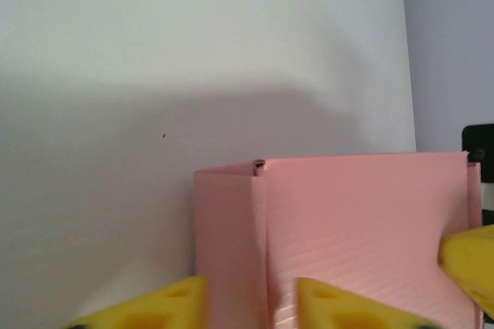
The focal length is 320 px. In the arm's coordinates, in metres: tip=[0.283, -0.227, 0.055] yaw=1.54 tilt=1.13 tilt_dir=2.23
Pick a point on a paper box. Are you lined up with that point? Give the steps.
Paper box: pixel (361, 240)
Spot straight below the gripper: (252, 292)
Gap right in the image ≈ 0.047 m
Gap up in the image ≈ 0.013 m
Image right, in the arm's axes = (cos(yaw), sin(yaw)) = (cos(1.54), sin(1.54)) = (0.031, 1.000)
Image up, in the arm's axes = (-sin(yaw), cos(yaw)) = (-1.000, 0.031)
Move = gap right × image right + gap up × image up = 0.047 × (0.031, 1.000) + 0.013 × (-1.000, 0.031) = (-0.012, 0.047) m
Goal = tip + move = (0.283, -0.227) + (-0.012, 0.047) = (0.271, -0.180) m
Distance to move = √((-0.012)² + 0.047²) = 0.049 m
Lined up (within 0.02 m)? 0.049 ≥ 0.02, so no
